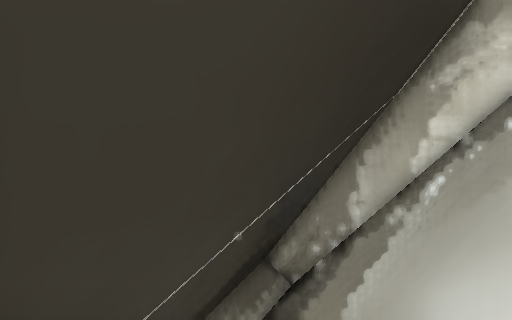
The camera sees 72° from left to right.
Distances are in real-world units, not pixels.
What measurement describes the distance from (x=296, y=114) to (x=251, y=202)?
107 millimetres

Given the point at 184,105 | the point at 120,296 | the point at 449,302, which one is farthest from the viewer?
the point at 120,296

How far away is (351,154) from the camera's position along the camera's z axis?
0.699 metres

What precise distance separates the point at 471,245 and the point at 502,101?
374 mm

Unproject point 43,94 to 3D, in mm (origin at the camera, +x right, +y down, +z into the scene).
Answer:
(-37, -11, 62)

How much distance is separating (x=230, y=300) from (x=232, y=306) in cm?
1.8

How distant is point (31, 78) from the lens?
0.190ft

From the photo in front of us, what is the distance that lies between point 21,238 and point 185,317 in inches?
19.95

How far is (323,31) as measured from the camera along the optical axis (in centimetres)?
14.1

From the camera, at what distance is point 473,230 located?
213 millimetres

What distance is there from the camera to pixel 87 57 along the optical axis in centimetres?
6.4

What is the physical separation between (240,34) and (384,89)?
356 millimetres

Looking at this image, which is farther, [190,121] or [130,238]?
[130,238]

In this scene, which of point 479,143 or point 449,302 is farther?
point 479,143

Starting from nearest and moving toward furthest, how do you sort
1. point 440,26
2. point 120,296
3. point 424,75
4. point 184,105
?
point 184,105
point 120,296
point 440,26
point 424,75

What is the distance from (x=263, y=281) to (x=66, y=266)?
1.055m

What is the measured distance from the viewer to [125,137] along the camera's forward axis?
0.294 feet

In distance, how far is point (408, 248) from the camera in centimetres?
30.4

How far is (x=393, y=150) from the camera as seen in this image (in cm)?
63.1

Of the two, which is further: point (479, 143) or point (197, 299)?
point (197, 299)

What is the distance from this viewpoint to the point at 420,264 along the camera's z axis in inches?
9.68

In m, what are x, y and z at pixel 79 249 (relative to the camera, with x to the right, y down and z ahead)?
(-0.057, 0.029, 0.114)

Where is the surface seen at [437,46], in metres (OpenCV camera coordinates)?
(0.256, -0.160, 0.499)
